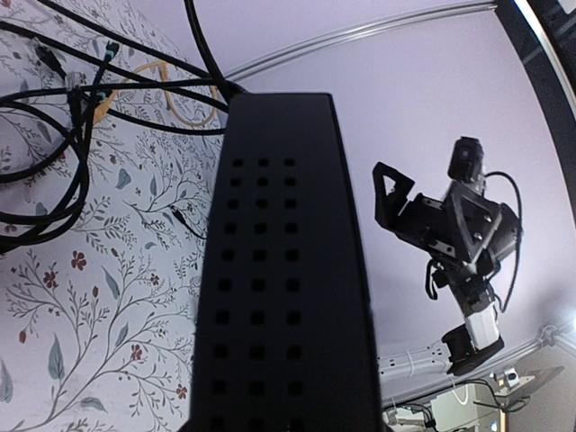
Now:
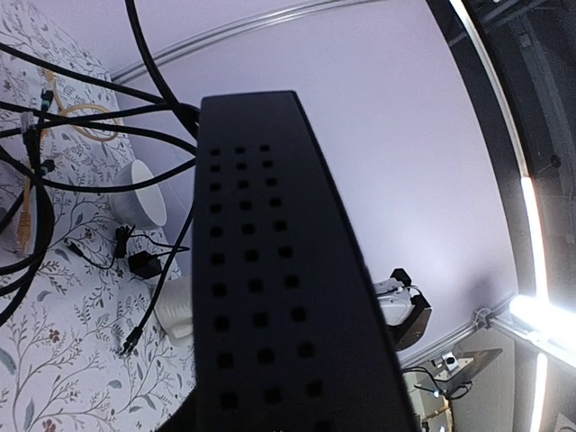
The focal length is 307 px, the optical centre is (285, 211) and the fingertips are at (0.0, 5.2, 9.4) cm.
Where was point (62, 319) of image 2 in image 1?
[163, 269]
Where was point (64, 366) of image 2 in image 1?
[158, 306]
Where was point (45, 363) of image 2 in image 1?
[143, 298]
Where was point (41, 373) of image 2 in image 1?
[139, 305]
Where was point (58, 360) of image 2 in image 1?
[155, 300]
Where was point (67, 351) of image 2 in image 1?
[163, 295]
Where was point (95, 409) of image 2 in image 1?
[178, 350]
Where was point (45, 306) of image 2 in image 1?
[150, 254]
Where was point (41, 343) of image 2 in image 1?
[143, 282]
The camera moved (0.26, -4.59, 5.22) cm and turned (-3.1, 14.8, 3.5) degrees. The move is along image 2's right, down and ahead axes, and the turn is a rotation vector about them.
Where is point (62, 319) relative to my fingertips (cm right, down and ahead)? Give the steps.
Same point in image 1: (163, 269)
Lens distortion: too large to triangulate
Depth by eye: about 23.3 cm
Right of the camera: about -21.8 cm
Down from the camera: about 10.6 cm
Offset = (right, down, depth) - fingertips = (-21.8, 10.6, 23.3) - (0.0, 5.2, 9.4) = (-21.8, 5.4, 13.9) cm
Between the fingers? no
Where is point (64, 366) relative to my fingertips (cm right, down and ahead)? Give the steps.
Same point in image 1: (158, 306)
Lens distortion: too large to triangulate
Depth by eye: about 20.4 cm
Right of the camera: about -20.1 cm
Down from the camera: about 14.1 cm
Offset = (right, down, depth) - fingertips = (-20.1, 14.1, 20.4) - (0.0, 5.2, 9.4) = (-20.1, 8.9, 11.0) cm
Between the fingers? no
